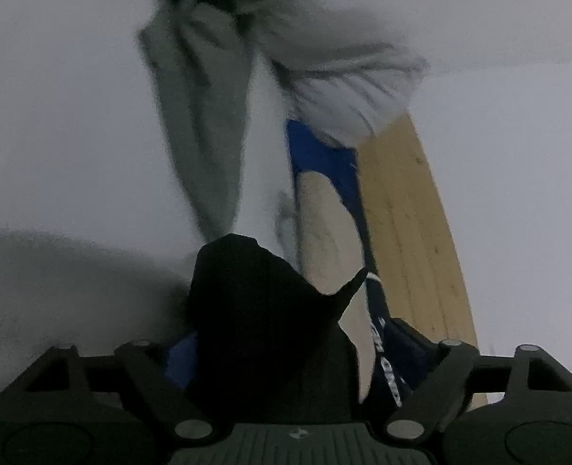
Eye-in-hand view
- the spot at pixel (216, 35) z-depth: 26 centimeters
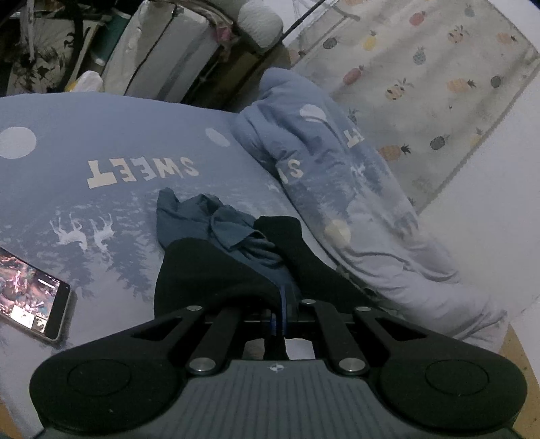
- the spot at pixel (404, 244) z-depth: 86 centimeters
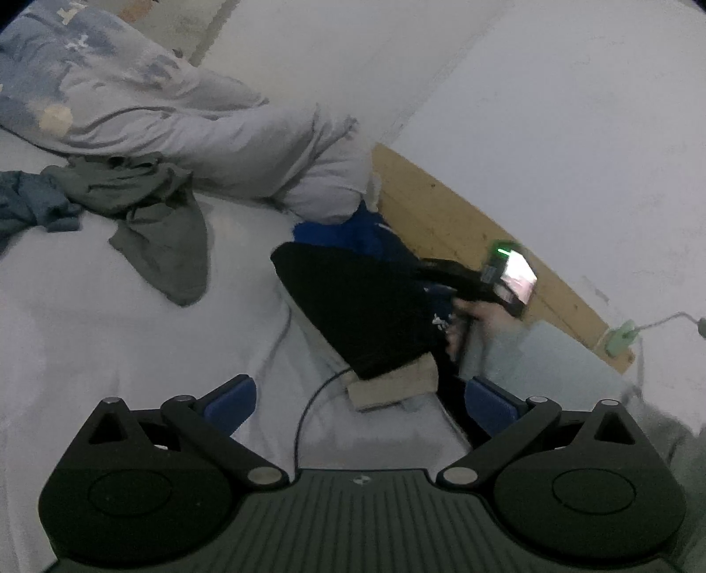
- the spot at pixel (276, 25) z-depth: 90 centimeters
